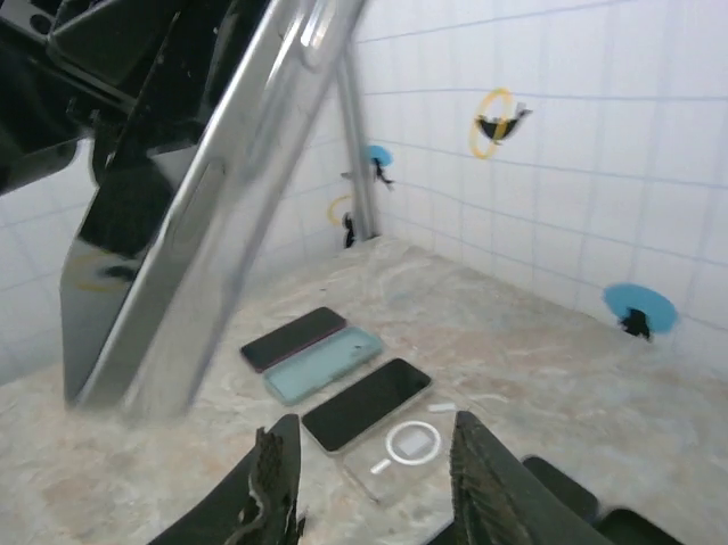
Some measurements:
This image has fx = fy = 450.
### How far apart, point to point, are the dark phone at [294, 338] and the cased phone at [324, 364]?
7.7 centimeters

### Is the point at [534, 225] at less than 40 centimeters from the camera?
No

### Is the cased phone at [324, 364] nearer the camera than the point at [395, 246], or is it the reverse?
Going with the cased phone at [324, 364].

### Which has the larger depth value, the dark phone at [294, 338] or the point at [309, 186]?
The point at [309, 186] is farther.

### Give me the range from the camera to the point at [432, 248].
Around 85.3 centimeters.

